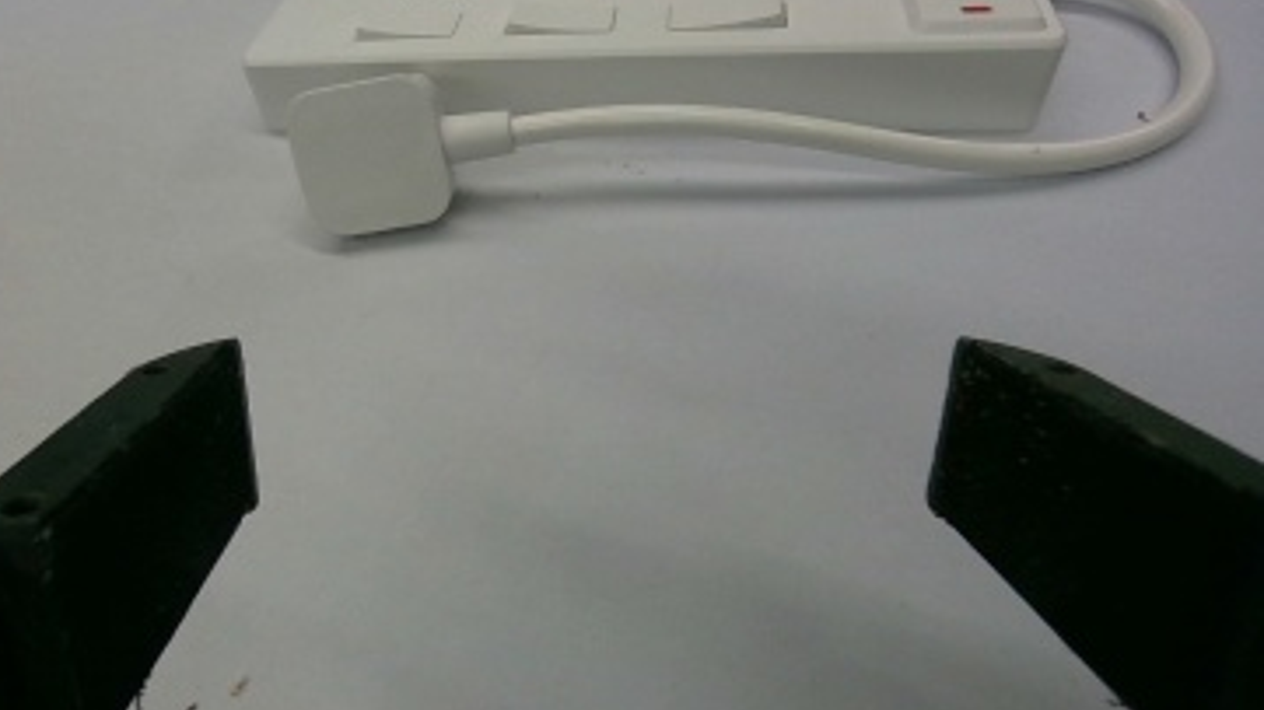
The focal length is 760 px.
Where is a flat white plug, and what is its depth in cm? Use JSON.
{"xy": [369, 155], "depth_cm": 18.2}
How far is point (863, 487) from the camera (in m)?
0.13
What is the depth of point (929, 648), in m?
0.12
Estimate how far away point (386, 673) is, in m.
0.12
